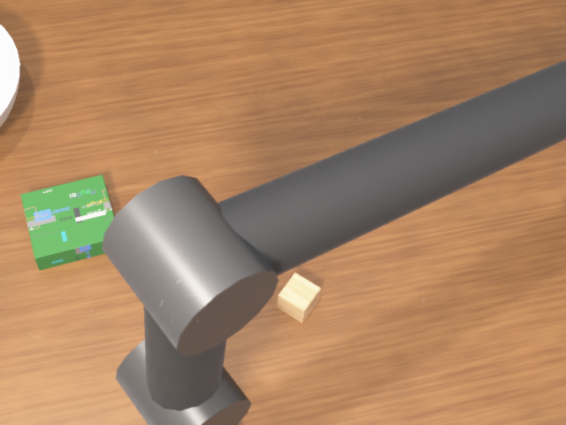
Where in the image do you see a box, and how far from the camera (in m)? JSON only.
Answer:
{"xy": [67, 220], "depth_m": 0.871}

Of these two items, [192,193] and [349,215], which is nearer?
[192,193]

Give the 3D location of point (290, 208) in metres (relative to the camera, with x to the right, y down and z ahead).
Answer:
(0.004, -0.002, 0.478)

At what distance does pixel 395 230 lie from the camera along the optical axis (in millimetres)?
915

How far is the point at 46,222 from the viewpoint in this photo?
0.869m

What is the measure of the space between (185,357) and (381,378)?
362 mm

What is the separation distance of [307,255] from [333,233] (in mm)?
19

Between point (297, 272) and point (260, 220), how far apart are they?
42.0cm

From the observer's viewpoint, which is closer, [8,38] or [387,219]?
[387,219]

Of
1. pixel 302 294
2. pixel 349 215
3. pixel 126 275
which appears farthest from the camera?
pixel 302 294

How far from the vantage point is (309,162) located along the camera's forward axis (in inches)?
37.44

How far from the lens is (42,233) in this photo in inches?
33.99

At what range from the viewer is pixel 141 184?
36.48 inches

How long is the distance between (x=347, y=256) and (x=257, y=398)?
0.168 meters

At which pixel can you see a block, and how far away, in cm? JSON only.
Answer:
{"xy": [298, 297], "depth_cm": 84.1}

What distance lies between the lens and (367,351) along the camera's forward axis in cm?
84.9

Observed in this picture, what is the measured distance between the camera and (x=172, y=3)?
105.1cm

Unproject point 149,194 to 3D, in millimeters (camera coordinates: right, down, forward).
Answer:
(-66, -9, 457)

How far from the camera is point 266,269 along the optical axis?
0.452 m
